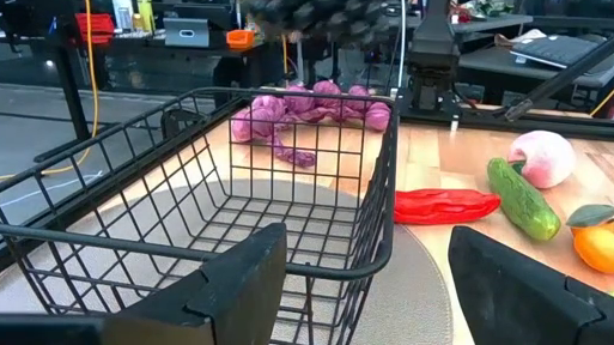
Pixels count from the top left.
Left/right direction to push the cucumber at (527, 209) to the basket at (109, 265): left.
the on-screen vertical direction for getting the cucumber to the basket at (109, 265) is down
